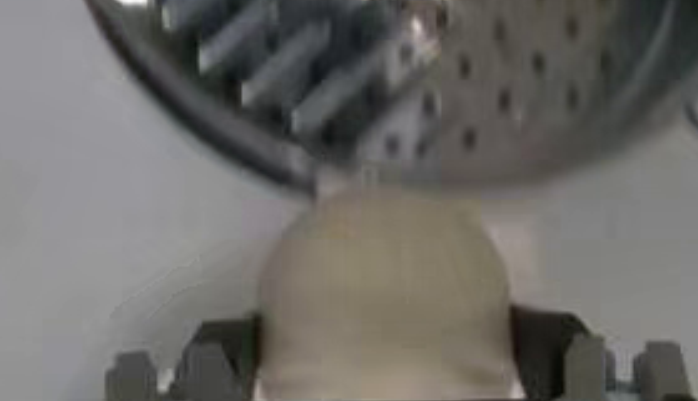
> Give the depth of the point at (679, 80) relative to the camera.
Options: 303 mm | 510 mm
303 mm
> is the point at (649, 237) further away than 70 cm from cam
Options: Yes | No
No
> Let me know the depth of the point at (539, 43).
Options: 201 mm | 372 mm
372 mm
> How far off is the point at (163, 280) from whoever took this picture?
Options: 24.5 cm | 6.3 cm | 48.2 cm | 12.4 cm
48.2 cm
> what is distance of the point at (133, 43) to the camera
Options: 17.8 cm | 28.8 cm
28.8 cm
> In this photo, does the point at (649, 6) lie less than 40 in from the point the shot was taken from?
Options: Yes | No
Yes
